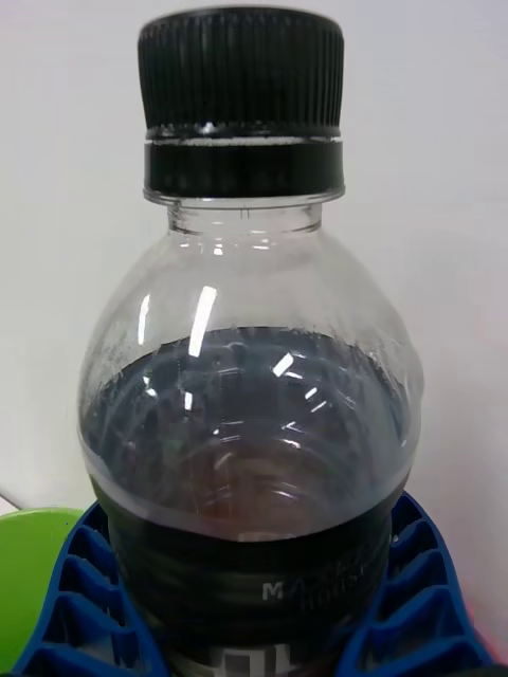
- If I'm looking through this camera, how far away is the spot at pixel (22, 222)? Reply in plain English.
- About 12.4 inches from the camera.
- How much distance separates the camera from the spot at pixel (21, 203)? Reply in plain English.
- Roughly 12.1 inches.
- Order the spot at pixel (366, 160) and the spot at pixel (75, 80) by distance to the camera: which is closest? Reply in plain English.
- Should be the spot at pixel (366, 160).
- In this picture, how far from the camera is the spot at pixel (476, 350)? Reply in plain English.
- Approximately 7.7 inches.
- What distance is the spot at pixel (52, 37) from the camera at? Reply in plain English.
- Depth: 9.5 inches.
